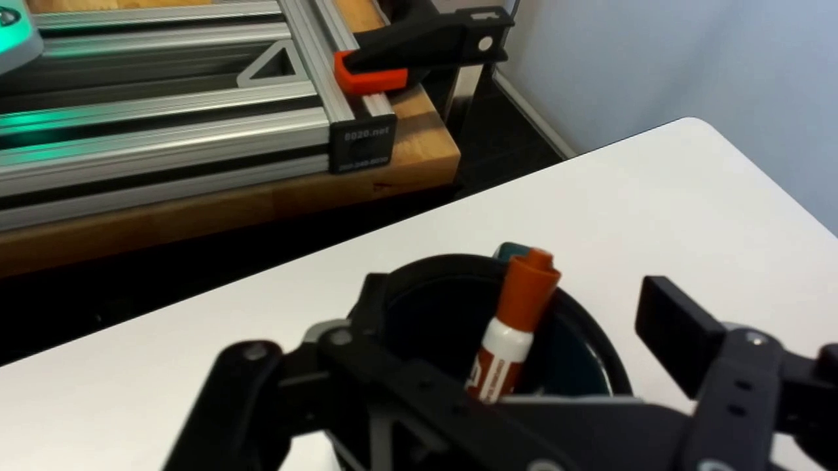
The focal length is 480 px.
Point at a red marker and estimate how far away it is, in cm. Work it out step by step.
Pixel: (531, 280)
Endpoints: (494, 318), (533, 334)
Apparent size = sqrt((533 - 494)^2 + (334 - 318)^2) = 42 px
Real size: about 1.5 cm
Distance = focal length * real size / apparent size = 480 * 1.5 / 42 = 17.1 cm
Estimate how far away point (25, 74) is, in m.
0.247
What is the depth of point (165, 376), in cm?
22.4
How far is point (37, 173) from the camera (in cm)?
21.0
